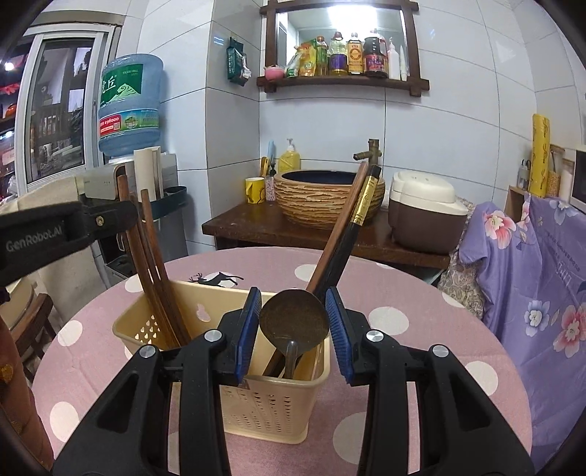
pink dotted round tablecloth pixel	427,320
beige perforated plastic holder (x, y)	278,402
